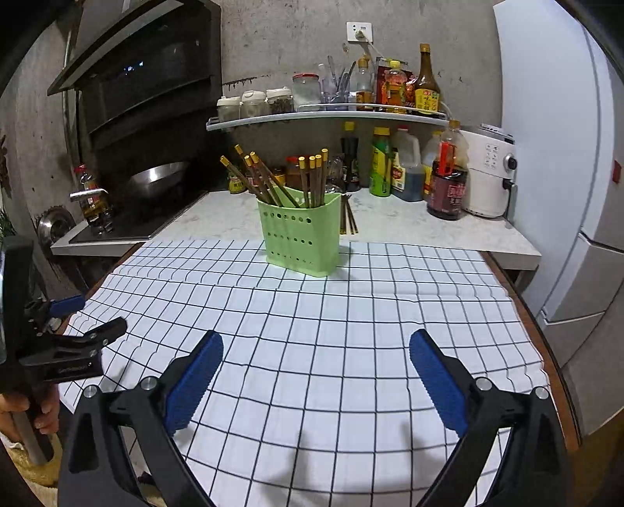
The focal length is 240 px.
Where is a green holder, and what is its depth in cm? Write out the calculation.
Position in the image: (302, 238)
Edge pixels: (262, 230), (339, 232)
Span in the image = sqrt((339 - 262)^2 + (232 - 230)^2) = 77 px
Physical span: about 14.1 cm
Depth = focal length * physical span / span in the image = 240 * 14.1 / 77 = 43.9 cm
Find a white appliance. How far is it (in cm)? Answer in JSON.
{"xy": [492, 162], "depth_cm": 52.7}
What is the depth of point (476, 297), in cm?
35.8
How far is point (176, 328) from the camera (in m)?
0.331
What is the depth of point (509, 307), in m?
0.329
